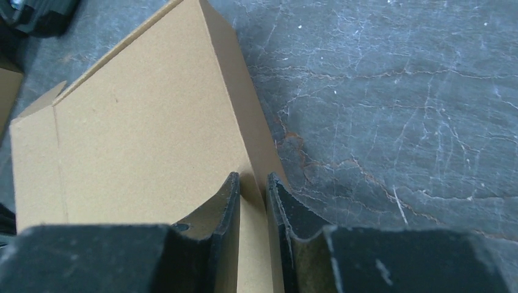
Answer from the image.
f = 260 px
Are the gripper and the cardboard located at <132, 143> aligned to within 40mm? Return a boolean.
False

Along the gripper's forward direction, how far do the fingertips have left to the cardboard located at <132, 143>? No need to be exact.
~40mm.

